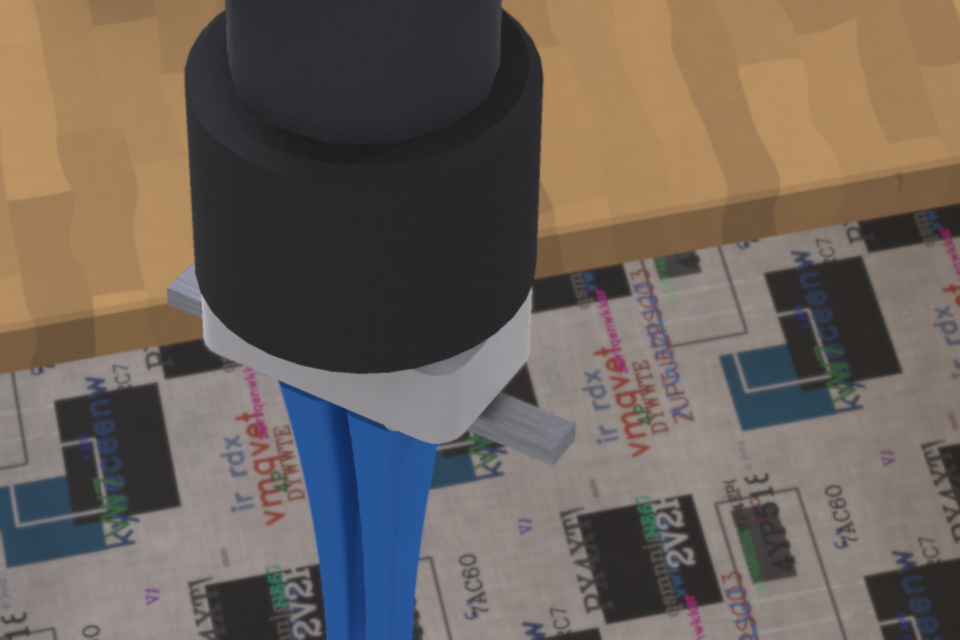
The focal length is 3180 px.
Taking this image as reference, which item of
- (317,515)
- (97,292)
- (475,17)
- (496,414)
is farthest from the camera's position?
(97,292)

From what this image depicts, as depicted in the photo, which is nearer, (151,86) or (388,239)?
(388,239)

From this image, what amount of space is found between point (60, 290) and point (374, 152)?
0.540m

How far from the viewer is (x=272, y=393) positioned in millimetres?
2221

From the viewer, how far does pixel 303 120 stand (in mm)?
637

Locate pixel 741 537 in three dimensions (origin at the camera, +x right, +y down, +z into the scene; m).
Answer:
(0.177, 0.148, 2.154)

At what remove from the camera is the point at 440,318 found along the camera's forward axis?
0.661 metres

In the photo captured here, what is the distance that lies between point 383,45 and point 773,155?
587 mm

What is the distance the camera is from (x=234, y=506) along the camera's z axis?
7.115 feet

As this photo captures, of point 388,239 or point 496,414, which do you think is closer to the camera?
point 388,239

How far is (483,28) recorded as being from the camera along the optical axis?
0.636 meters

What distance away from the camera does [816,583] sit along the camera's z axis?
2.134 meters

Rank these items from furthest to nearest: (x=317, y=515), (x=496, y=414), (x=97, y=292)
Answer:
(x=97, y=292) → (x=317, y=515) → (x=496, y=414)

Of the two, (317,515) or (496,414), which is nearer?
(496,414)

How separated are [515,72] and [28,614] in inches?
59.73

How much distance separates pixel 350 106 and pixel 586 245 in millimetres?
558

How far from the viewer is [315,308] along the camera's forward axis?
65.6 centimetres

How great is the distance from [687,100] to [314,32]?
59.9cm

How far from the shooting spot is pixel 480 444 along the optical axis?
219.7 cm

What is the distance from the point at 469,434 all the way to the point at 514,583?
0.123 meters

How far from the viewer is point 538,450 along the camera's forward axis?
27.30 inches

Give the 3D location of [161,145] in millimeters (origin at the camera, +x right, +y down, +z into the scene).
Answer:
(-120, -66, 1197)

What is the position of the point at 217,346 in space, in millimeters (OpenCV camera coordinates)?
(-58, 6, 706)
